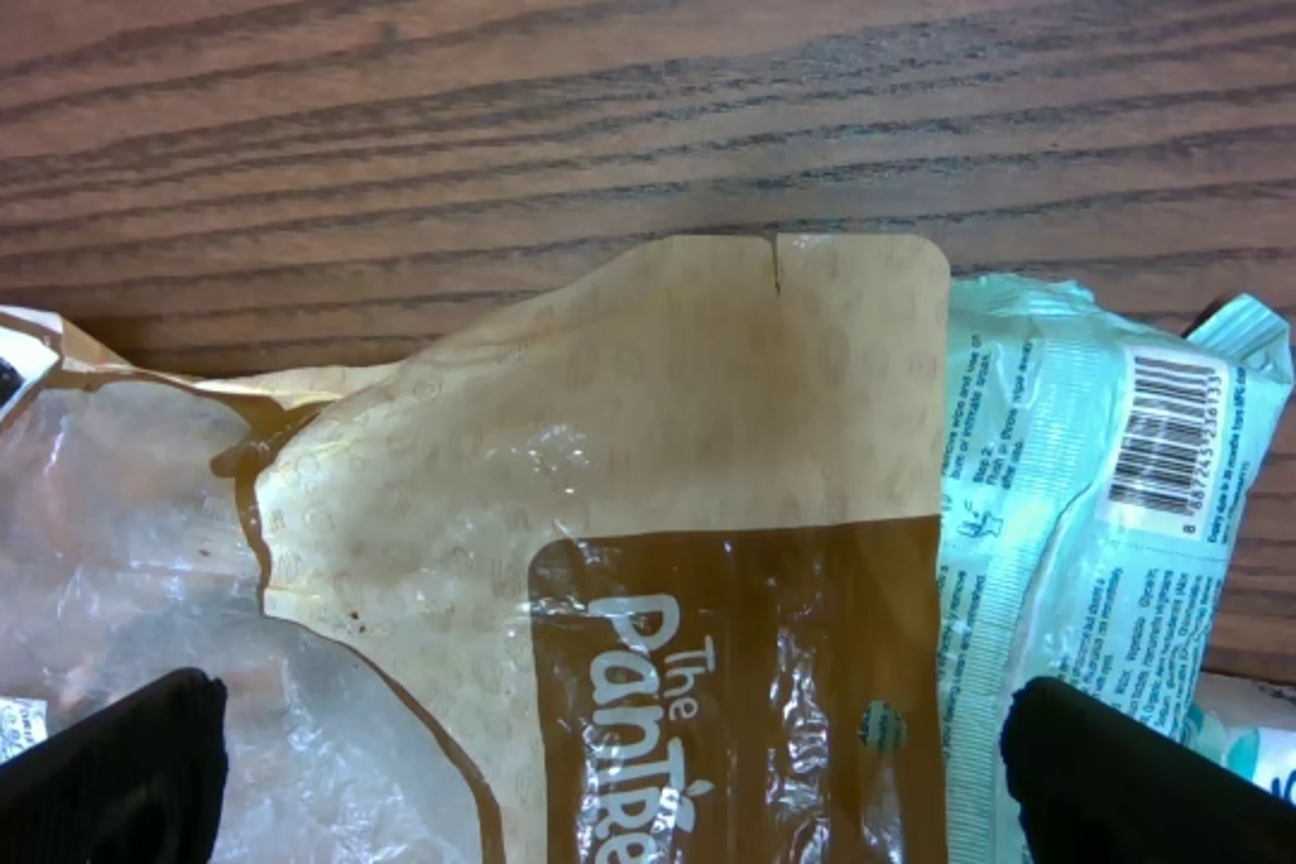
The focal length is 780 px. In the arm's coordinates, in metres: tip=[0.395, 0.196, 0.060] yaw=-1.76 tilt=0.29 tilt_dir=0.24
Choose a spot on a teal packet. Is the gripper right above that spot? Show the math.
Teal packet: at (1114, 416)
Where the gripper would land: (652, 646)
Gap right in the picture ≈ 0.070 m
Gap up in the picture ≈ 0.032 m
Picture right, in the arm's axes = (cos(yaw), sin(yaw)) = (cos(-1.76), sin(-1.76)) = (-0.188, -0.982)
Picture up, in the arm's axes = (-sin(yaw), cos(yaw)) = (0.982, -0.188)
Move = gap right * picture right + gap up * picture up = 0.070 * (-0.188, -0.982) + 0.032 * (0.982, -0.188) = (0.018, -0.075) m
Target = tip + move = (0.395, 0.196) + (0.018, -0.075) = (0.413, 0.121) m
Distance to move = sqrt(0.018^2 + (-0.075)^2) = 0.077 m
Lined up (within 0.02 m)? 0.077 >= 0.02, so no
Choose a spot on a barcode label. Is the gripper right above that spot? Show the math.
Barcode label: at (1158, 502)
Where the gripper would land: (652, 646)
Gap right in the picture ≈ 0.077 m
Gap up in the picture ≈ 0.019 m
Picture right, in the arm's axes = (cos(yaw), sin(yaw)) = (cos(-1.76), sin(-1.76)) = (-0.188, -0.982)
Picture up, in the arm's axes = (-sin(yaw), cos(yaw)) = (0.982, -0.188)
Move = gap right * picture right + gap up * picture up = 0.077 * (-0.188, -0.982) + 0.019 * (0.982, -0.188) = (0.004, -0.079) m
Target = tip + move = (0.395, 0.196) + (0.004, -0.079) = (0.399, 0.117) m
Distance to move = sqrt(0.004^2 + (-0.079)^2) = 0.079 m
Lined up (within 0.02 m)? 0.079 >= 0.02, so no
